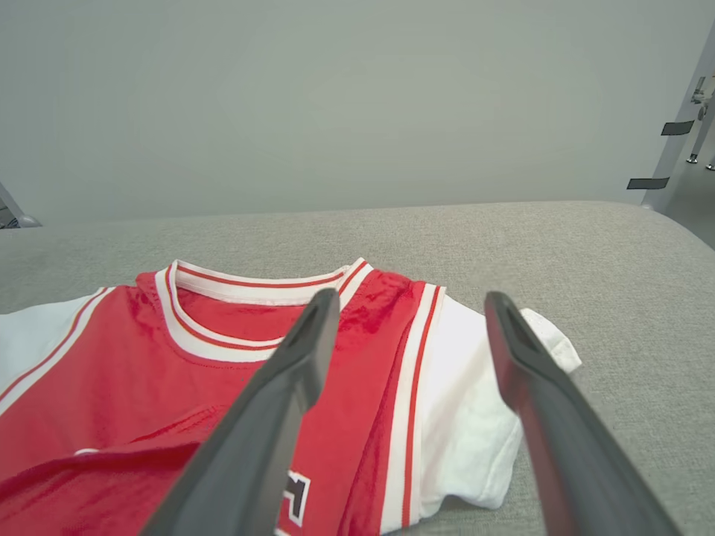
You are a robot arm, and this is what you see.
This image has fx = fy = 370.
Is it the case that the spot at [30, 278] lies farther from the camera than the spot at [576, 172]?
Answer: no
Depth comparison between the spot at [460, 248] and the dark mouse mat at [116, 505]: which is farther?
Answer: dark mouse mat not found
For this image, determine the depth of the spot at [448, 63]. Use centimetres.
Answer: 49.3
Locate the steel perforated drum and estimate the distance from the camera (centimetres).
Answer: steel perforated drum not visible
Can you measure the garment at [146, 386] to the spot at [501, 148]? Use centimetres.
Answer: 54.8
